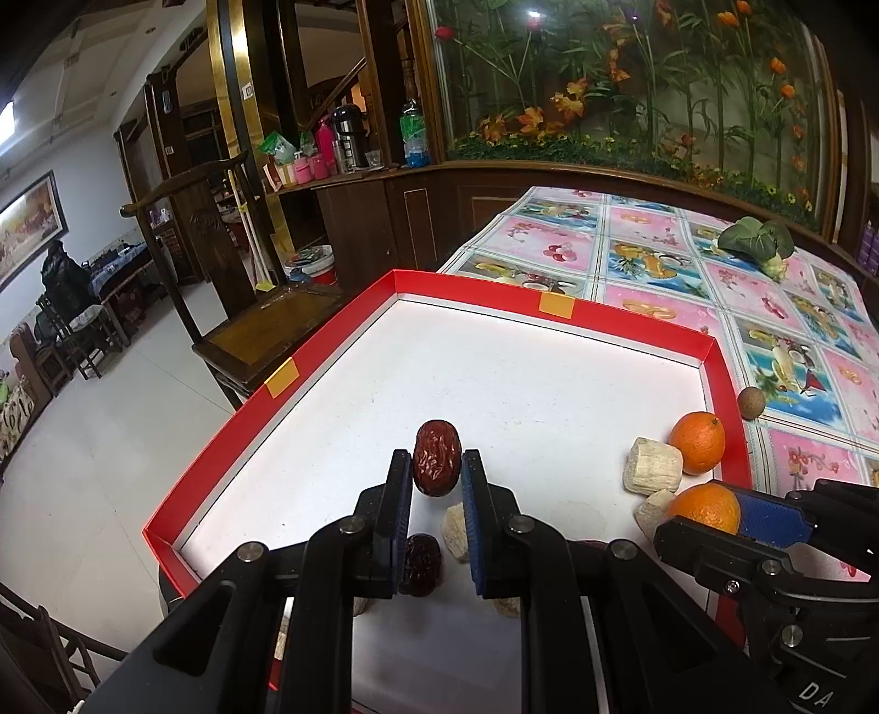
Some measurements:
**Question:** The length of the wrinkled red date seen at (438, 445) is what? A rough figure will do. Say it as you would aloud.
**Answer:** twenty-eight millimetres

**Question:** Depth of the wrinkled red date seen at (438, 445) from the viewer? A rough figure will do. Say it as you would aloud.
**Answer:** one hundred seventeen millimetres

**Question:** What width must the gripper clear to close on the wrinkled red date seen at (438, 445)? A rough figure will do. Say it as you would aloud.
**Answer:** sixteen millimetres

